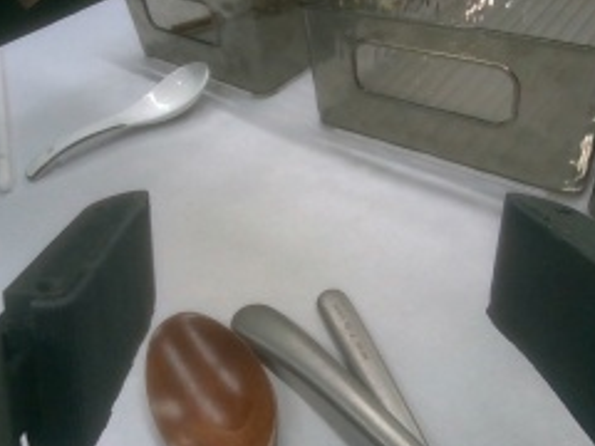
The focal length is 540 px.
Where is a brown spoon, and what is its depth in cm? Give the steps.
Location: (211, 395)
Edges: (150, 403), (274, 396)
Span in pixels = sqrt((274 - 150)**2 + (403 - 396)**2) = 124 px
Physical span ~ 4.3 cm
Depth = focal length * physical span / span in pixels = 540 * 4.3 / 124 = 18.7 cm
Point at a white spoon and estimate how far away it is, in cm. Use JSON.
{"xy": [174, 95], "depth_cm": 36.2}
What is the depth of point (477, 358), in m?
0.198
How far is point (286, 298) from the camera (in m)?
0.233
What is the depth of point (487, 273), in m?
0.226
